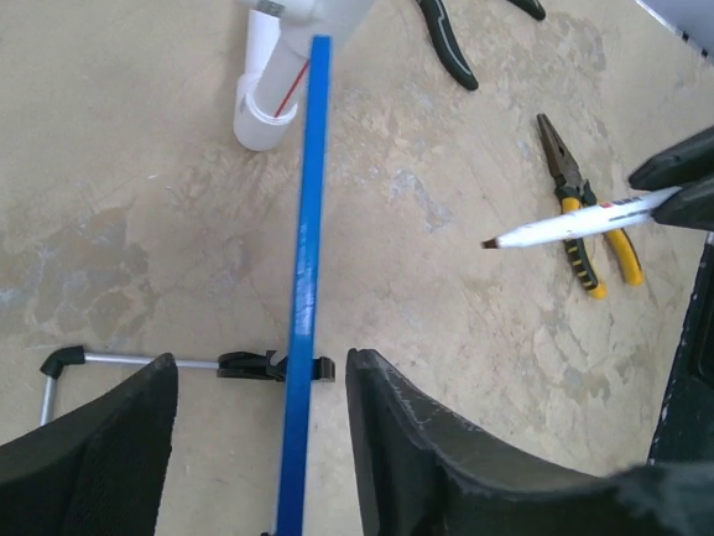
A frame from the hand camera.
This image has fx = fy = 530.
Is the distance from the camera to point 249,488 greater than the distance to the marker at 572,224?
yep

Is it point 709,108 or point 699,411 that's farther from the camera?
The farther one is point 709,108.

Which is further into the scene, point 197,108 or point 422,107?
Point 422,107 is further.

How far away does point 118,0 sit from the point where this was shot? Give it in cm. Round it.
Depth: 35 centimetres.

